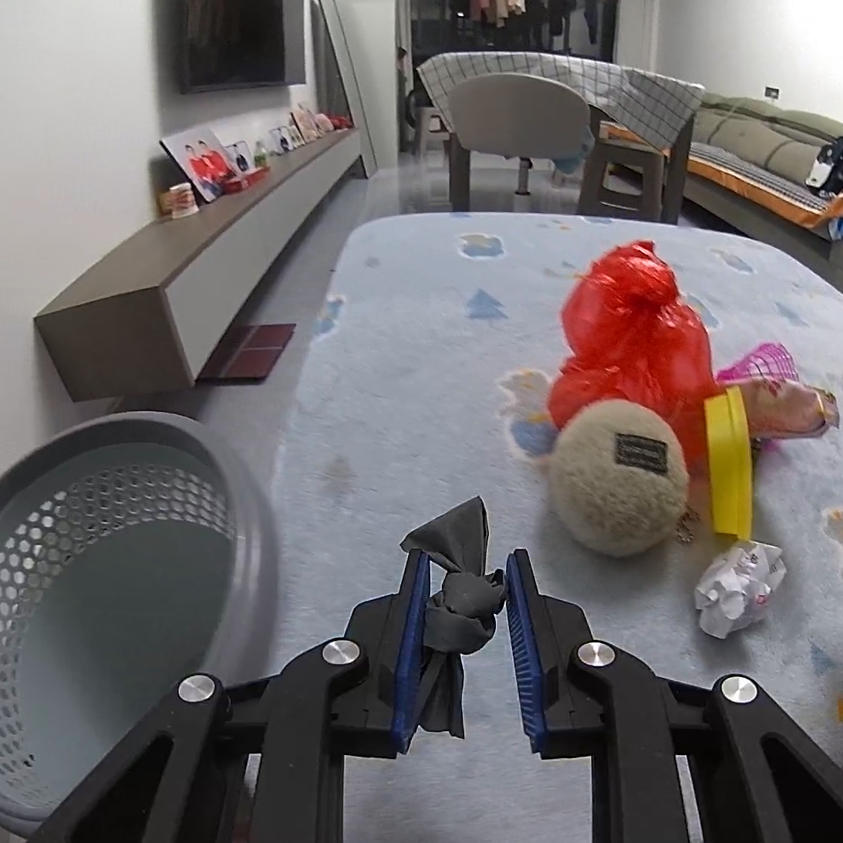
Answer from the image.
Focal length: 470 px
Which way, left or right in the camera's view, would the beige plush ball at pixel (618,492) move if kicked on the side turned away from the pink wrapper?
Right.

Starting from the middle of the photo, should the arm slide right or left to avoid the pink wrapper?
Left.

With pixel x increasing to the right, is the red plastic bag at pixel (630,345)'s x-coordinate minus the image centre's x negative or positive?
Positive.

